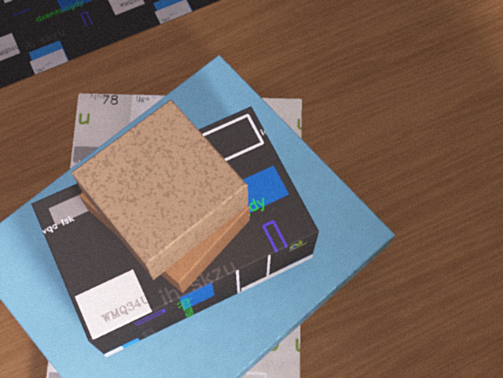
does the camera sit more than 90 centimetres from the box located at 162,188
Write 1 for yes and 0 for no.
0
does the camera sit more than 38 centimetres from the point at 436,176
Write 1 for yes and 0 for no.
1
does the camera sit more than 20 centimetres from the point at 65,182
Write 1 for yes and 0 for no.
1
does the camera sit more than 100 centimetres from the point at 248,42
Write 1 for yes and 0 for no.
0
